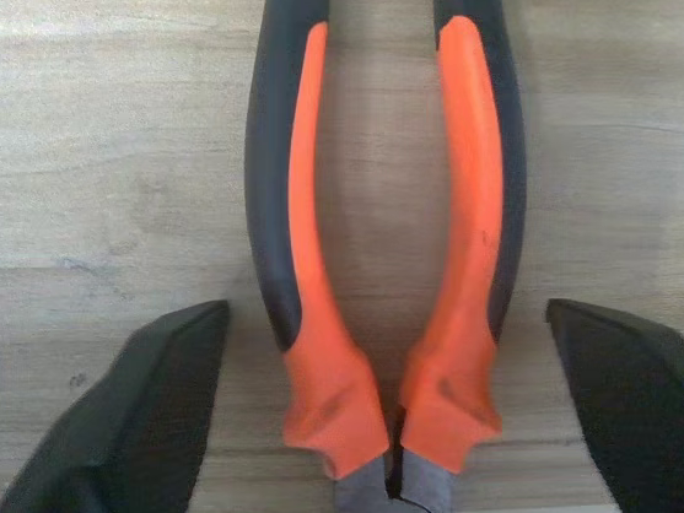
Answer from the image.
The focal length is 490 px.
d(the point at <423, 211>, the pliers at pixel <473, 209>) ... 1.6 centimetres.
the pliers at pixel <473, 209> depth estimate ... 8.8 centimetres.
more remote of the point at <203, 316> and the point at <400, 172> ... The point at <400, 172>.
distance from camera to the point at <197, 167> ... 10.1 centimetres.
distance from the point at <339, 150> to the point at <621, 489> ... 7.9 centimetres.
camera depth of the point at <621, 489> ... 7.7 centimetres.
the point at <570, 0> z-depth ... 10.6 centimetres.
